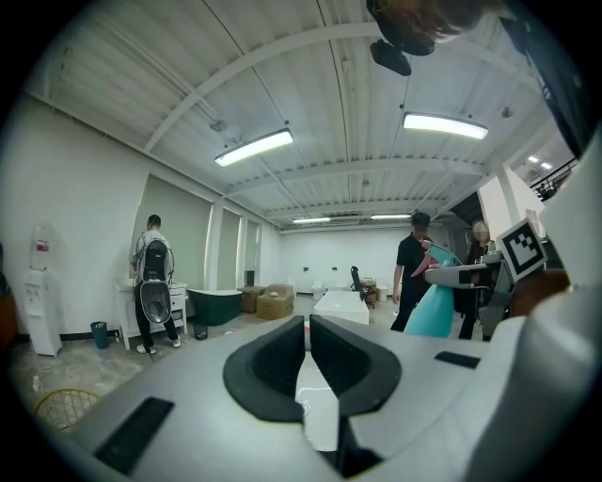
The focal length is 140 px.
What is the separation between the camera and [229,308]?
2439 millimetres

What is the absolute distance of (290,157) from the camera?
6.927ft

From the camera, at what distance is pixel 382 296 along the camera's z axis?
3950mm

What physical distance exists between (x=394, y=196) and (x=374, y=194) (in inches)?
22.43

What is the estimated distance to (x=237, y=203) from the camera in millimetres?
3578

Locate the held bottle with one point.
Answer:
(435, 306)

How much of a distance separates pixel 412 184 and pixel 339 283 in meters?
3.505

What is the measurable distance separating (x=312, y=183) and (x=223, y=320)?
10.674ft

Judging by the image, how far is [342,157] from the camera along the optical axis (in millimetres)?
2068

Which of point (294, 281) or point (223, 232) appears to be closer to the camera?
point (223, 232)

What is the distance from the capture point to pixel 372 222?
4389 millimetres

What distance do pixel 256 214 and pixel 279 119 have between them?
3183 millimetres

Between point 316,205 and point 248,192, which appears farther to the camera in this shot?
point 316,205

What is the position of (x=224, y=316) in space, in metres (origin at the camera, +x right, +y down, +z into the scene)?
(-1.462, 1.394, 2.291)

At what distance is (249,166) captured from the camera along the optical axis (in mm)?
2282

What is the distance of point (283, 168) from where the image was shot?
7.847ft

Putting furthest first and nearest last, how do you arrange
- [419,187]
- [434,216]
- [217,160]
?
1. [434,216]
2. [419,187]
3. [217,160]

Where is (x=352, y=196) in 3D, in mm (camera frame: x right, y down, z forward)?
(1255, -1166, 3375)
